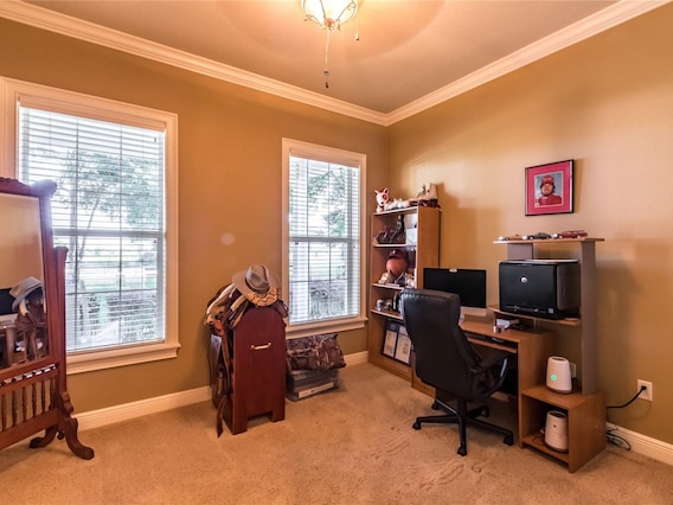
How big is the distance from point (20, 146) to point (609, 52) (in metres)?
3.87

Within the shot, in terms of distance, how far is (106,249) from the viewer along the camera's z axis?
98.5 inches

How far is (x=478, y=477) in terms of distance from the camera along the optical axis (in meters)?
1.90

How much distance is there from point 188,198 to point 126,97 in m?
0.82

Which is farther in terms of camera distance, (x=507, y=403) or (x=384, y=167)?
(x=384, y=167)

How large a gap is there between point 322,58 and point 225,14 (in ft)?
2.64

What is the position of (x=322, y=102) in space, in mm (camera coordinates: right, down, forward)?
(-135, -1520, 3477)

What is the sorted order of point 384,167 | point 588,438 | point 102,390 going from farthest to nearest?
point 384,167
point 102,390
point 588,438

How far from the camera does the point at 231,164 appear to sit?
3.00 metres

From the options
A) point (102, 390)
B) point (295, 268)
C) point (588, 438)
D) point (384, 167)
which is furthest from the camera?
point (384, 167)

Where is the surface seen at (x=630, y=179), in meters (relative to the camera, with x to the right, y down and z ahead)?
(1.86, -0.46, 2.13)

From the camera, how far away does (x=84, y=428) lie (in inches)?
94.6

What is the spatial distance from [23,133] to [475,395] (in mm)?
3308

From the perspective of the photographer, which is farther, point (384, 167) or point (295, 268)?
point (384, 167)

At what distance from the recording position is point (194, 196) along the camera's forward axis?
2818 millimetres

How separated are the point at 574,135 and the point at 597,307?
1204 mm

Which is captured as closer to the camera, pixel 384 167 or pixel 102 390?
pixel 102 390

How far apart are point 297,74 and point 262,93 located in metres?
0.38

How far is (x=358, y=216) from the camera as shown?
3807mm

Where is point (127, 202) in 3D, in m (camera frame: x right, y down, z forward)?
(-1.55, -0.37, 2.57)

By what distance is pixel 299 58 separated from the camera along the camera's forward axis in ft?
9.12

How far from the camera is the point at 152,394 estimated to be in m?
2.66

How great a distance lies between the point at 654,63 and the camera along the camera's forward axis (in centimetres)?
205
